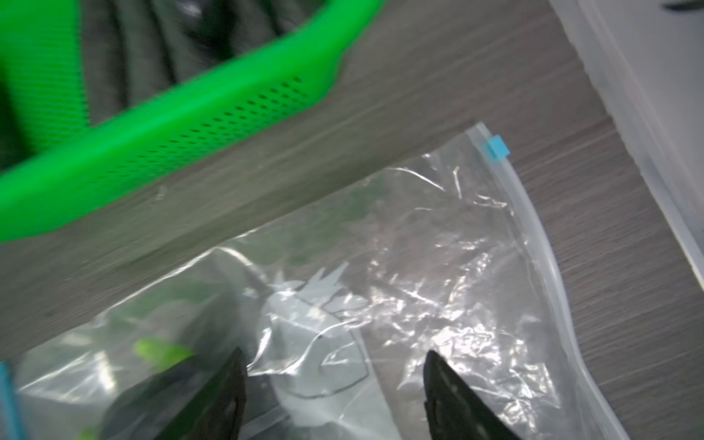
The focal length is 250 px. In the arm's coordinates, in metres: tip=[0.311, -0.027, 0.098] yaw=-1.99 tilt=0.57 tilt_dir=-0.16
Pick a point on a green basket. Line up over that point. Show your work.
Green basket: at (89, 165)
Where the gripper would land: (358, 309)
Gap right in the image ≈ -0.109 m
Gap up in the image ≈ 0.073 m
Image right, in the arm's axes = (cos(yaw), sin(yaw)) = (cos(-1.99), sin(-1.99)) = (-0.407, -0.913)
Image up, in the arm's axes = (-sin(yaw), cos(yaw)) = (0.913, -0.407)
Move = gap right × image right + gap up × image up = -0.109 × (-0.407, -0.913) + 0.073 × (0.913, -0.407) = (0.111, 0.070) m
Target = tip + move = (0.311, -0.027) + (0.111, 0.070) = (0.422, 0.043) m
Distance to move = √(0.111² + 0.070²) = 0.131 m
Already lined up (within 0.02 m)? 0.131 ≥ 0.02, so no
